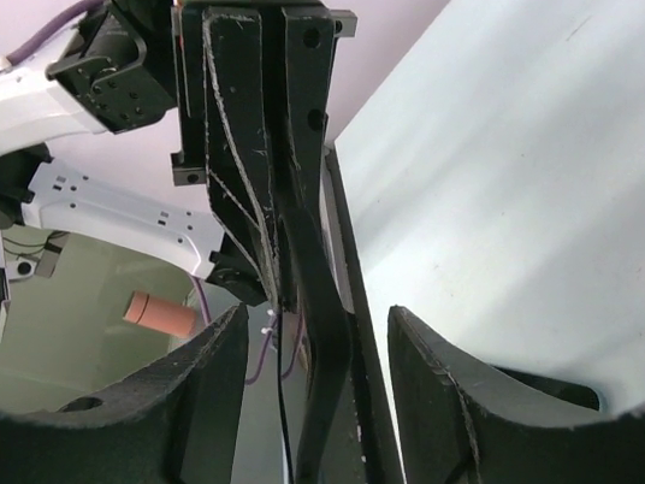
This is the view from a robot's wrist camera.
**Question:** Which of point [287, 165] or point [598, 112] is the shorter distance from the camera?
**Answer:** point [287, 165]

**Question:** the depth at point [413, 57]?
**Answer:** 0.654 m

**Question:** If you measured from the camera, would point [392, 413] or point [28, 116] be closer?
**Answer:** point [28, 116]

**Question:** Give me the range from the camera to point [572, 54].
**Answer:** 0.414 m

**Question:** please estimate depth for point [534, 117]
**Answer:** 0.421 m

